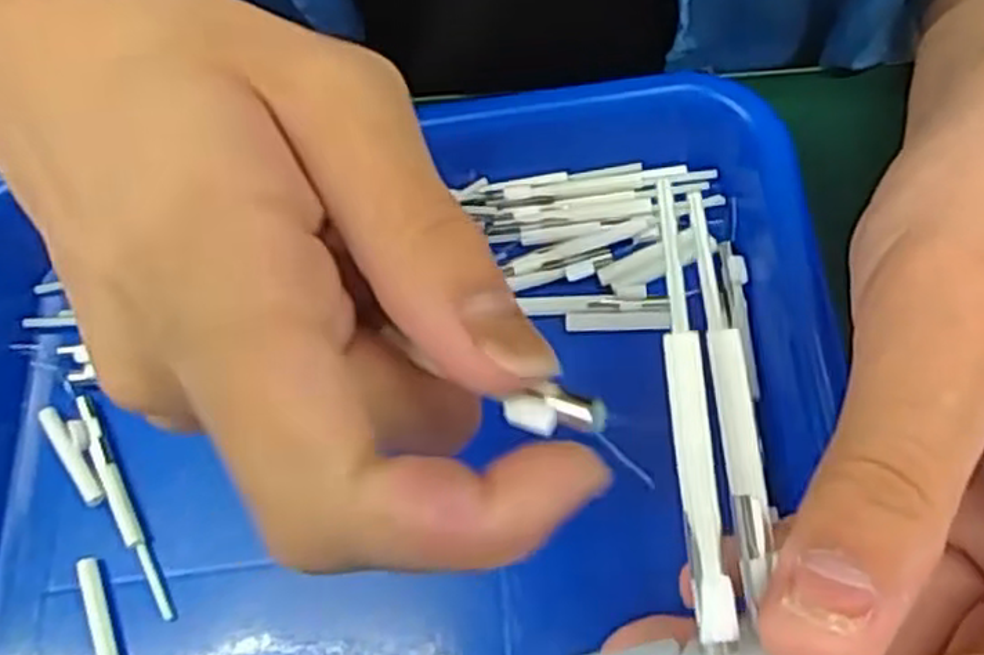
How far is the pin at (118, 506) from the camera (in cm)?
25.2
